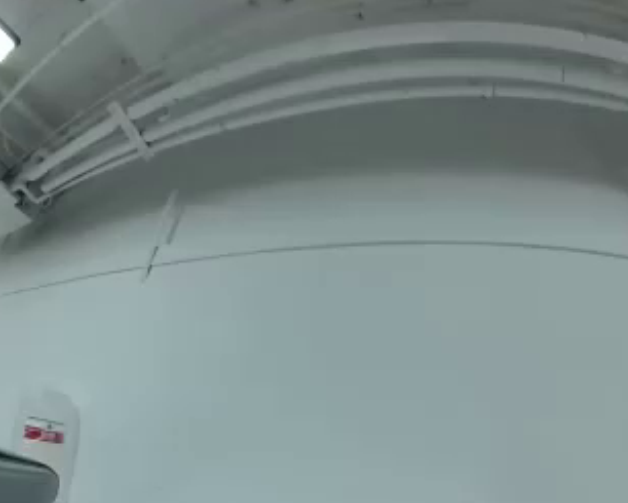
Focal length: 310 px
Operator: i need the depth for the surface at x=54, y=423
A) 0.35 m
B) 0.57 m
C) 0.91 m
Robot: C) 0.91 m
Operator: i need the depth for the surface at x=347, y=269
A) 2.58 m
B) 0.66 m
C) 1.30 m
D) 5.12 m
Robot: C) 1.30 m
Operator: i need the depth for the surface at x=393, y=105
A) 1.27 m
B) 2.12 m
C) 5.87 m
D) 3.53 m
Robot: B) 2.12 m
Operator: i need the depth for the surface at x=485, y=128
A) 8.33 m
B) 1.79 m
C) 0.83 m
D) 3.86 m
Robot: B) 1.79 m
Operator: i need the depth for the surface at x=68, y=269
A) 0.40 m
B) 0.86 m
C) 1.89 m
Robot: C) 1.89 m
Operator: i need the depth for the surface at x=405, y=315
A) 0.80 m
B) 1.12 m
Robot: B) 1.12 m
